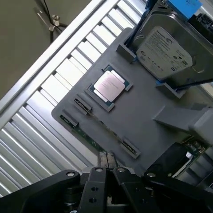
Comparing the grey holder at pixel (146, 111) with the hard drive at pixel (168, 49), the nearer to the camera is the hard drive.
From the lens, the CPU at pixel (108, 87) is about 11.6 in away.
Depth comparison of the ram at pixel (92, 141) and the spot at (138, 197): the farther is the ram at pixel (92, 141).
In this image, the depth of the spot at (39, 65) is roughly 12.1 in.
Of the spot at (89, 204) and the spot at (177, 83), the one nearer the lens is the spot at (89, 204).
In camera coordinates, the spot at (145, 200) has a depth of 3.0 in.
